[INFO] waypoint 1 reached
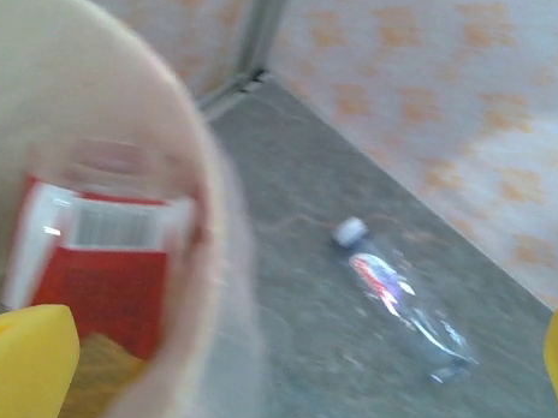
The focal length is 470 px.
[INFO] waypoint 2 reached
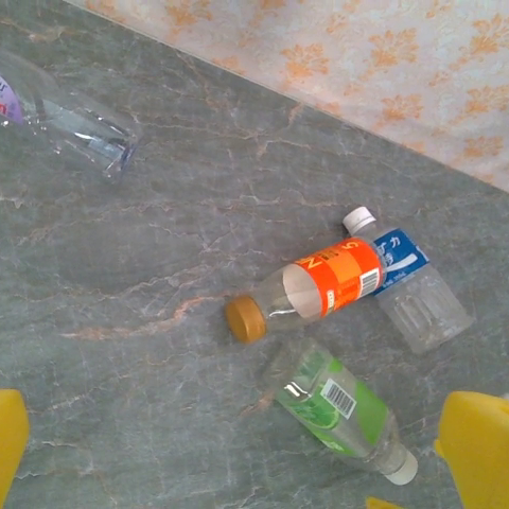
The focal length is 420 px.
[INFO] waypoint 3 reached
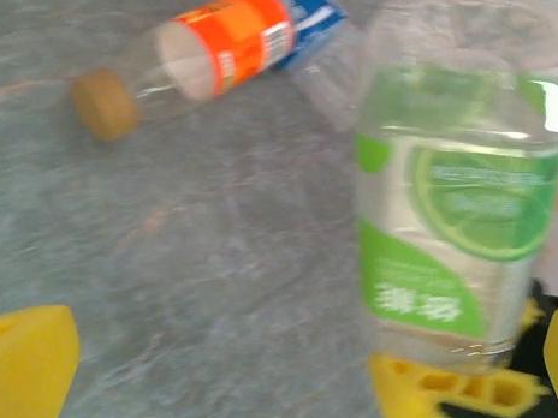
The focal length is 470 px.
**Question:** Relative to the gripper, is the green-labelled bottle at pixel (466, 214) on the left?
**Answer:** Nope.

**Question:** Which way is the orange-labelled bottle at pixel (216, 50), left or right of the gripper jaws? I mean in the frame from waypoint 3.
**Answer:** Left.

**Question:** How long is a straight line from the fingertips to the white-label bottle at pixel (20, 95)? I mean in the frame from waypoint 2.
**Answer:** 30.9 centimeters.

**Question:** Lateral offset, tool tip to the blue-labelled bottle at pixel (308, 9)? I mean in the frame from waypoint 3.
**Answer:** Left 0.3 centimeters.

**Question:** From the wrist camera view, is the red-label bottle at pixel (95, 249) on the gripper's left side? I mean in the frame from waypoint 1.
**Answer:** Yep.

